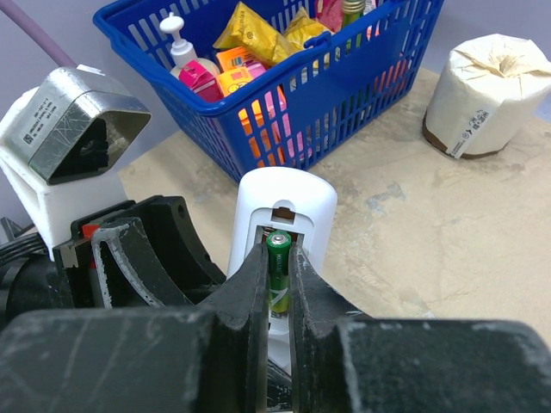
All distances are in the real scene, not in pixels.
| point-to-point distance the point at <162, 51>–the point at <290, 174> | 44.1cm |
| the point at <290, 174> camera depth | 14.9cm |
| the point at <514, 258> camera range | 38.8cm |
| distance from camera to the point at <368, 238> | 42.9cm |
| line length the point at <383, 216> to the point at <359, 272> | 8.6cm |
